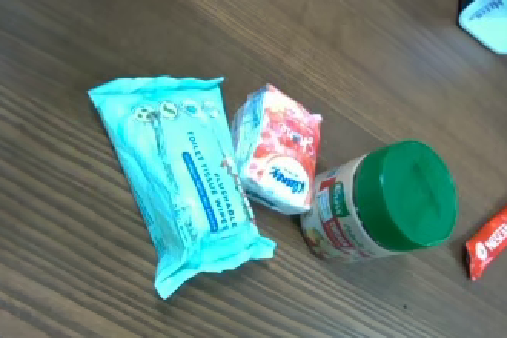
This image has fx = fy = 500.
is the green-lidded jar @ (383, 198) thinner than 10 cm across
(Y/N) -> Y.
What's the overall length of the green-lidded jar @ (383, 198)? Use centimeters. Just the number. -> 10.0
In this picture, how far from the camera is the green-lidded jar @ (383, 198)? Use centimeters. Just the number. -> 28.3
